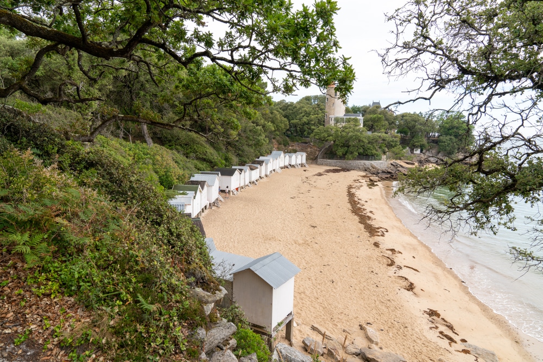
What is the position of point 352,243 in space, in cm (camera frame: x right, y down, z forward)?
(545, 423, 1858)

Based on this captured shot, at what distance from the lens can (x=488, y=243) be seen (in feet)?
70.3

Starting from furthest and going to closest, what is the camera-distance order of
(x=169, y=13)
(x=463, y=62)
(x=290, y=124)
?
(x=290, y=124)
(x=169, y=13)
(x=463, y=62)

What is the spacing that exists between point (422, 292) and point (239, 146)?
30111 mm

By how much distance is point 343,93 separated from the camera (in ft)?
17.3

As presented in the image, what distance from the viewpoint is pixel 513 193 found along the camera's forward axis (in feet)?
18.4

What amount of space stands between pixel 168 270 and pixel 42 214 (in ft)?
7.55

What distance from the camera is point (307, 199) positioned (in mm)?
29422

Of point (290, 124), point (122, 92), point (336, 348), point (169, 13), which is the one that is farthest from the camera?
point (290, 124)

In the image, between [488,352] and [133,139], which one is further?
[133,139]

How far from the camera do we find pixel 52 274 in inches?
168

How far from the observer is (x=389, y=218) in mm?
25359

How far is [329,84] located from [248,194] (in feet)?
79.5

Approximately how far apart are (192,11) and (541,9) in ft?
19.7

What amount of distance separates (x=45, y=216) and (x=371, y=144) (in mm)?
54544

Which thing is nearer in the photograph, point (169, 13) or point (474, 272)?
point (169, 13)

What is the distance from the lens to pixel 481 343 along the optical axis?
434 inches

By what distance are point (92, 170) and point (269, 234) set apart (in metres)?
12.7

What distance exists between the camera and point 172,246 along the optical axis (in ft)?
21.7

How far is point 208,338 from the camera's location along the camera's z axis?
5125 mm

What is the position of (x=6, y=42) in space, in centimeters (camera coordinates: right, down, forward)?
(-1793, -936, 1869)

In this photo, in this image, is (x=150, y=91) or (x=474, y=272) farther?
(x=150, y=91)

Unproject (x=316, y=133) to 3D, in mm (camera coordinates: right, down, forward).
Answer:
(8920, -9294, 54406)
